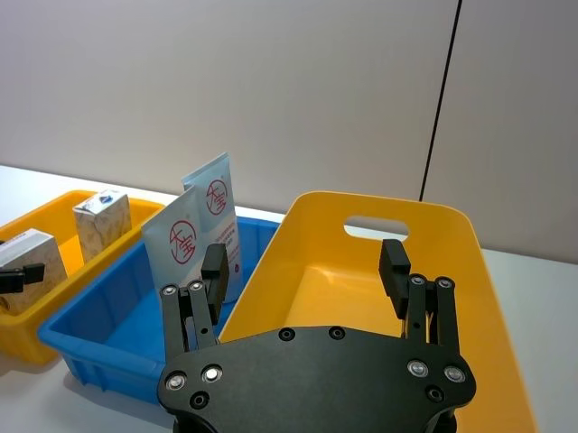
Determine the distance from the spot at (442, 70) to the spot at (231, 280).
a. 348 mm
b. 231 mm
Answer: a
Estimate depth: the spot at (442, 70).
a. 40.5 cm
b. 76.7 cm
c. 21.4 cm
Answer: a
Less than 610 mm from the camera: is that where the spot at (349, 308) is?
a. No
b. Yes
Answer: b
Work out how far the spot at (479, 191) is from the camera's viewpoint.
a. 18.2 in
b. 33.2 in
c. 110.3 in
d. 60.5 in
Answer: a
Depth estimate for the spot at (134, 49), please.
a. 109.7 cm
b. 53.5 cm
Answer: b
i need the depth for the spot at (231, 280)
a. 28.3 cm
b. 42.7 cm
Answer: b
